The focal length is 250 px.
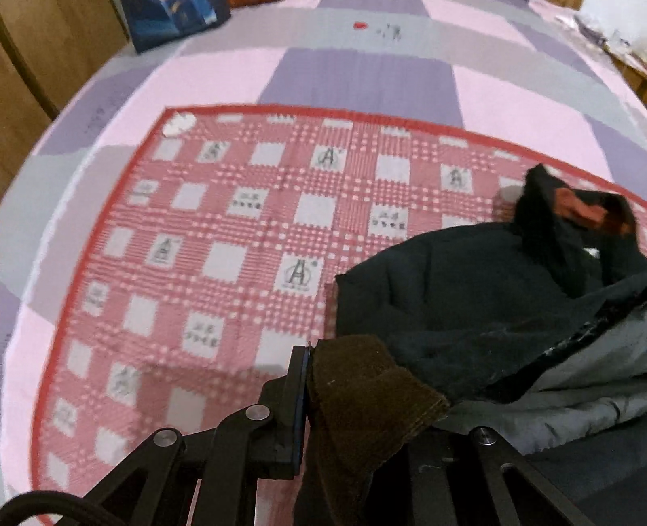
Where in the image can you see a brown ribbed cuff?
[364,389]

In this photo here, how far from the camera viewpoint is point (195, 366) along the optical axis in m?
0.200

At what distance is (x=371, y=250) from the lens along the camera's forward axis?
22.9 centimetres

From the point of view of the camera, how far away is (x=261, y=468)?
0.194 ft
